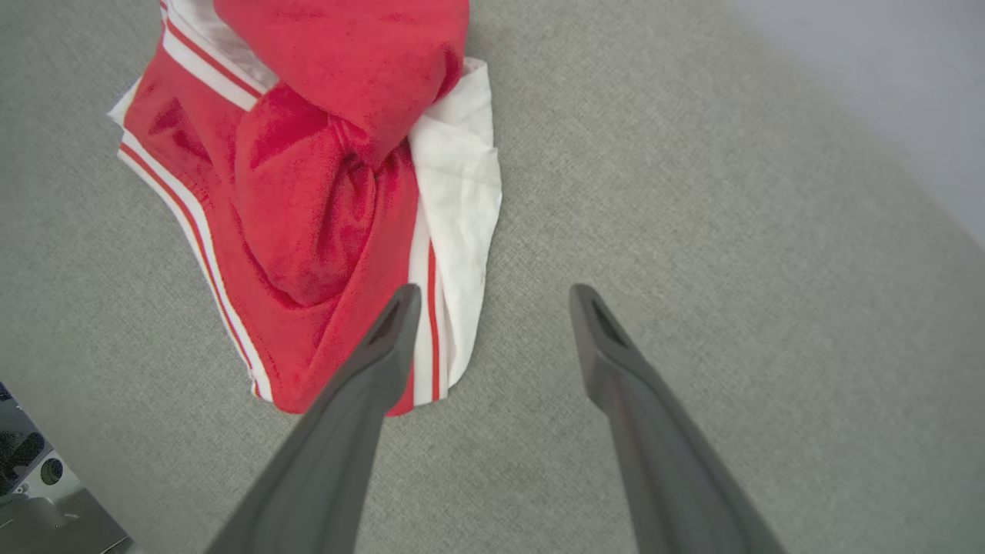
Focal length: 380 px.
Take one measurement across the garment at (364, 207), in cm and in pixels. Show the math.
True size ≈ 16.9 cm
Opposite edges: (169, 207), (498, 207)
Apparent size = 498 − 169 = 329 px
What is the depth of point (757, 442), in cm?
19.6
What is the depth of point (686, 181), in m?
0.21
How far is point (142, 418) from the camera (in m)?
0.19
